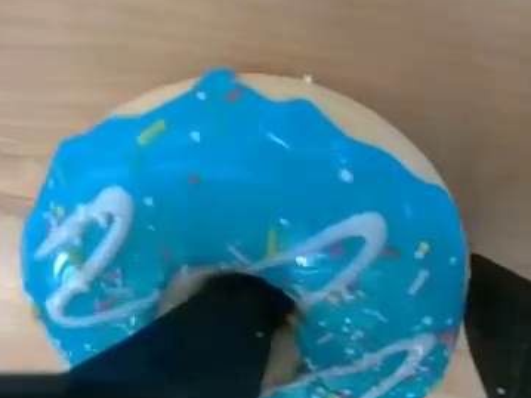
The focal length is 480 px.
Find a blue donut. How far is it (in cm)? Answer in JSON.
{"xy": [249, 256], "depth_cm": 7.5}
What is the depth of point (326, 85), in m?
0.093
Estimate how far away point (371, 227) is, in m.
0.075
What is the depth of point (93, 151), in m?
0.076
